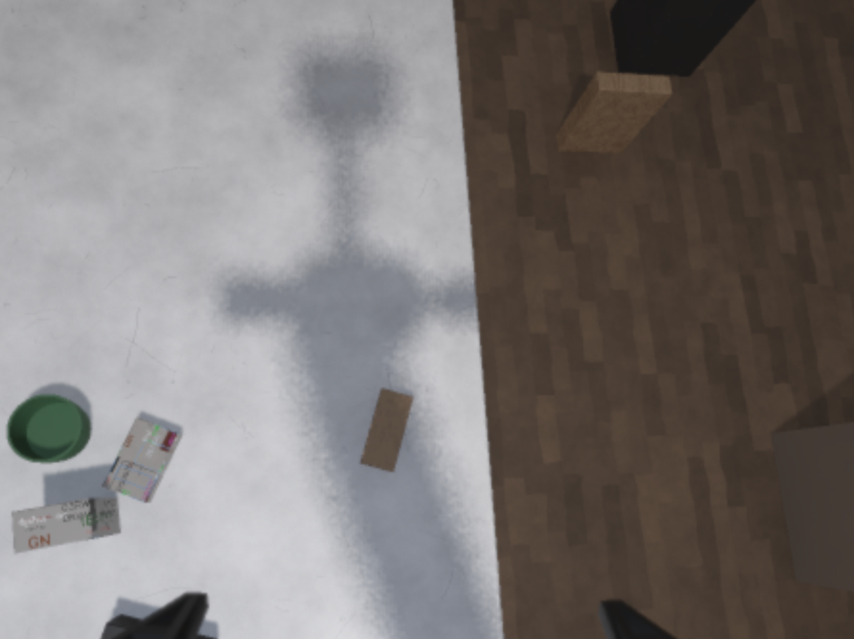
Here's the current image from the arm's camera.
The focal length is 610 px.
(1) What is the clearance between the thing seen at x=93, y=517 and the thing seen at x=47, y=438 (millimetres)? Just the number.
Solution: 33
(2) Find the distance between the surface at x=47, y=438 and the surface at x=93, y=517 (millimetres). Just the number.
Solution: 95
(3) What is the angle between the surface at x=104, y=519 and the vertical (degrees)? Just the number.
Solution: 0
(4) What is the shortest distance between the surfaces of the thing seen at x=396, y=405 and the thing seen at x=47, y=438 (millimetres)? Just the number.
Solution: 208
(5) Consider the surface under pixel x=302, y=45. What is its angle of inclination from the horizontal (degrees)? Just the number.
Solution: 0
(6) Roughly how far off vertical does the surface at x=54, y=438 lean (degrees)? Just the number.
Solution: 90
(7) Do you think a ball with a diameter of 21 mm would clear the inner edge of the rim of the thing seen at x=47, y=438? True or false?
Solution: true
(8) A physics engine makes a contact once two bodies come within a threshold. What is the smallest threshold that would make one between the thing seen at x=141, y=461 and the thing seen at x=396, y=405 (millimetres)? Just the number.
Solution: 142
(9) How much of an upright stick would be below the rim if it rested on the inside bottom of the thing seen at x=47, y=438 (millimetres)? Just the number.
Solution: 23
